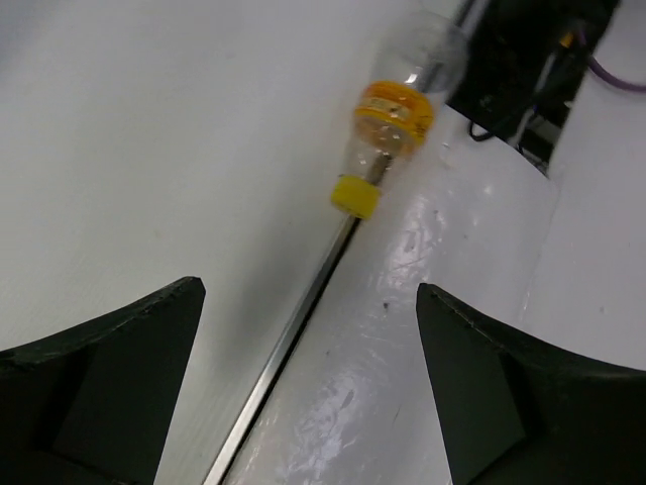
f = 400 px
In this wrist-cam shot, is the yellow-orange label on the left or the right side of the fingers? Answer: right
How much further along its pointing direction must the tool tip go to reach the level of the yellow-orange label? Answer: 6in
